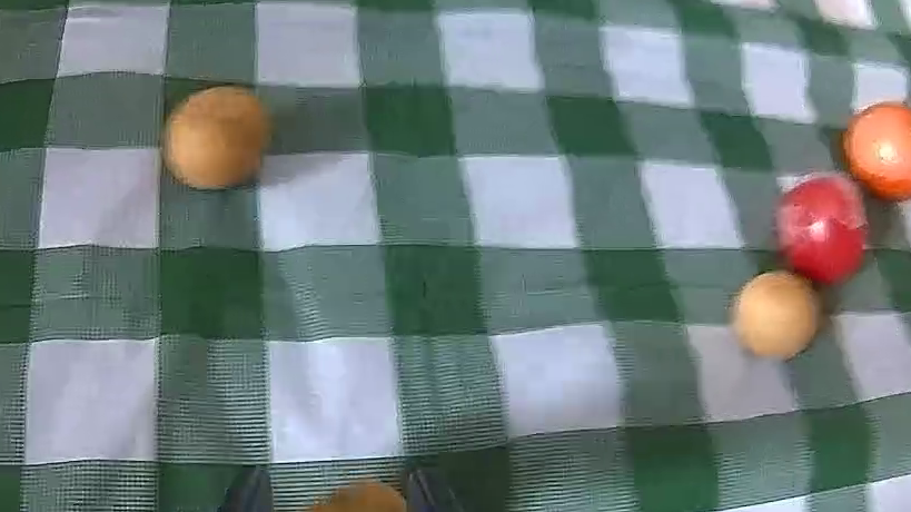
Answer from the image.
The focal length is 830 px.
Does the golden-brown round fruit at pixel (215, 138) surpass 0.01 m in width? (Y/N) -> Y
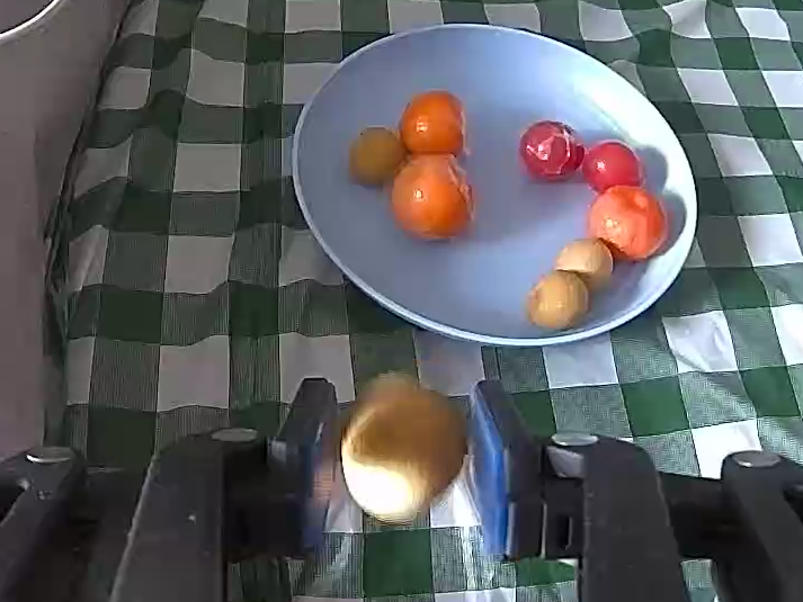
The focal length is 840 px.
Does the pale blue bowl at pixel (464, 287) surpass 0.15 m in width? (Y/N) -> Y
